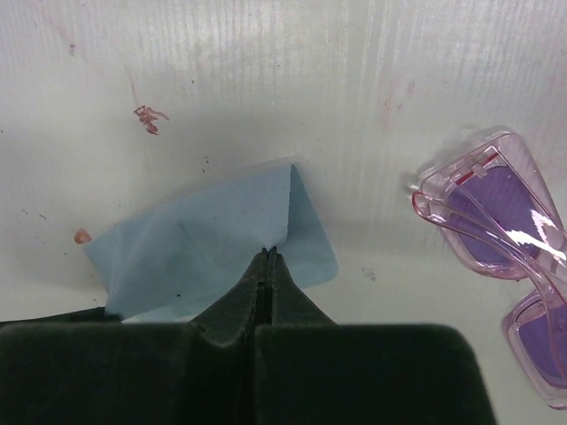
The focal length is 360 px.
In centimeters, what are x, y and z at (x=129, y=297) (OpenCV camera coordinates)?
(-8.8, 4.8, 20.1)

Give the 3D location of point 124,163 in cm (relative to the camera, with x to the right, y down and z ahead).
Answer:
(-8.6, -2.6, 19.2)

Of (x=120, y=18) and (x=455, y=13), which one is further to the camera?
(x=120, y=18)

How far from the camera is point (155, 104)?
6.94 inches

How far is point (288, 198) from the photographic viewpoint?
0.170 m

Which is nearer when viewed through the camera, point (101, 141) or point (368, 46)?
point (368, 46)

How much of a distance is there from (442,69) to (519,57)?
2.8 cm

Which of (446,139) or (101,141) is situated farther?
(101,141)

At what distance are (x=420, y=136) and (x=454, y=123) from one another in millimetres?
14

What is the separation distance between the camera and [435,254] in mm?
172

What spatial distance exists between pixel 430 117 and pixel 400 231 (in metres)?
0.054

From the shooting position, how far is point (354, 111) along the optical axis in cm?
15.7

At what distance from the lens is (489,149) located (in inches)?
5.68

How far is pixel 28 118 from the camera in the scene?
0.195 m

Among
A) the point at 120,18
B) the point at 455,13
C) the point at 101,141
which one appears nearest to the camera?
the point at 455,13

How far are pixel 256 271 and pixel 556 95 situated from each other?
13.5 cm

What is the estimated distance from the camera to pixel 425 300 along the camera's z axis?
0.599ft

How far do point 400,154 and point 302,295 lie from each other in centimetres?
9.2

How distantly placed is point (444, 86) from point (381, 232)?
0.232ft

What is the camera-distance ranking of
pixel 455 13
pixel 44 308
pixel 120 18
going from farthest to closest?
1. pixel 44 308
2. pixel 120 18
3. pixel 455 13

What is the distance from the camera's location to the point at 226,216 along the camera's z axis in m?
0.178

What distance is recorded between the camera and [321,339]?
0.033 meters

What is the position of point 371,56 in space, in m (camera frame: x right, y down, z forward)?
(0.037, -0.065, 0.148)
